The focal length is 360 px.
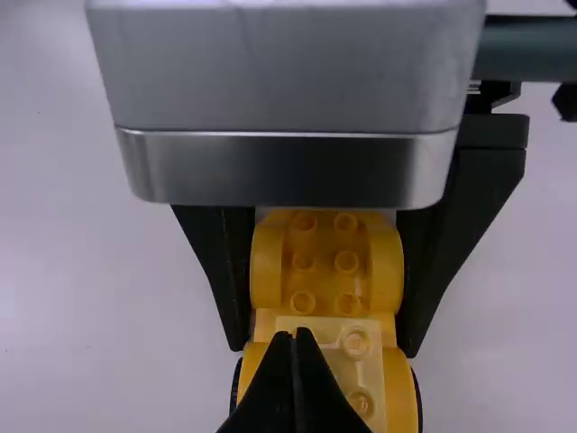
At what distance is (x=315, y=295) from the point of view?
12.7cm

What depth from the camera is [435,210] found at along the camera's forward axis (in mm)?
100

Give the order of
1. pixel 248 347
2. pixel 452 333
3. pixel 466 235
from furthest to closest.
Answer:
pixel 452 333
pixel 248 347
pixel 466 235

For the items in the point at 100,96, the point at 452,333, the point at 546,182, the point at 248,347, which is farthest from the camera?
the point at 100,96

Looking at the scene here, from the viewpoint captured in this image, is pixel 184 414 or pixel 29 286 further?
pixel 29 286

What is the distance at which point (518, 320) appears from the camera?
14.4 cm

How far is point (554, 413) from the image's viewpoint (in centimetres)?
12.9

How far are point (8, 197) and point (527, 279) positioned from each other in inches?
10.00

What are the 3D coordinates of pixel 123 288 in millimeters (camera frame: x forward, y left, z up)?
(158, 75, -30)

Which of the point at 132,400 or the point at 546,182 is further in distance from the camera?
the point at 546,182

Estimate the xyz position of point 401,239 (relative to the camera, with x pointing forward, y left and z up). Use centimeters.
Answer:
(13.3, -4.2, -0.7)

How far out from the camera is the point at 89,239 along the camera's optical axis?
0.169m

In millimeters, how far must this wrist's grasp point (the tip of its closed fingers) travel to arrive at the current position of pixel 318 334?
16

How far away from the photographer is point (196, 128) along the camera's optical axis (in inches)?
2.05

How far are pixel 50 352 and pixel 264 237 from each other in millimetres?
106

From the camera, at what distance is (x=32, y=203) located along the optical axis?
18.0 cm

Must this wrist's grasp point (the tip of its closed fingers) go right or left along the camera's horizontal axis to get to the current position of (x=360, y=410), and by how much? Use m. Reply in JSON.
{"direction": "right", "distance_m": 0.019}

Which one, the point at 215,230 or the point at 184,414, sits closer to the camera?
the point at 215,230

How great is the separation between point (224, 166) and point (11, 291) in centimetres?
16.2

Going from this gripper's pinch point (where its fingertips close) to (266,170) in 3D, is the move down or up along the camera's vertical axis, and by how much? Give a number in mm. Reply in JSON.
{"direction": "up", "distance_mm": 43}

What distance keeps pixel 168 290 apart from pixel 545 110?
21.6 cm

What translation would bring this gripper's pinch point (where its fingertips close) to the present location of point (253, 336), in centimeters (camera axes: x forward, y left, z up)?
(3.9, 1.4, -0.9)

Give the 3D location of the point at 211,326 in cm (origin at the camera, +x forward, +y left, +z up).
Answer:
(14.9, 3.3, -4.4)

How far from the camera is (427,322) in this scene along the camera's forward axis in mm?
120

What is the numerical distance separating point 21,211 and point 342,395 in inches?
7.48

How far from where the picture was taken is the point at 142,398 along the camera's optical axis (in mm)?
138

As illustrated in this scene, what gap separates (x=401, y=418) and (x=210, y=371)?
0.075 meters
